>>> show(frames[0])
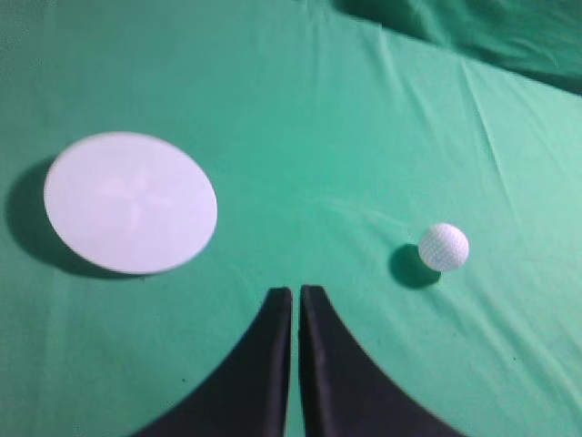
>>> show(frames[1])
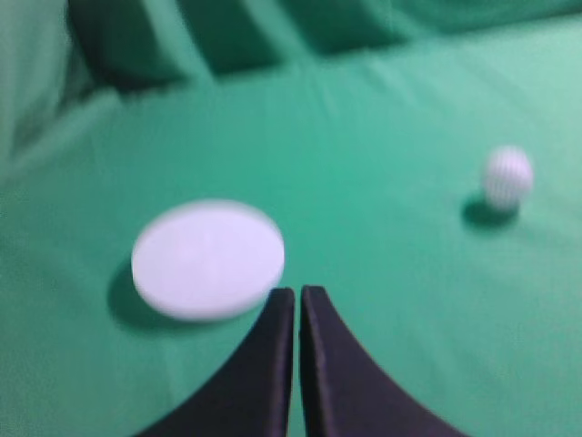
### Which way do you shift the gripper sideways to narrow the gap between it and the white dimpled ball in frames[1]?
right

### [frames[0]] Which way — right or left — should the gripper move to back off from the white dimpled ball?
left

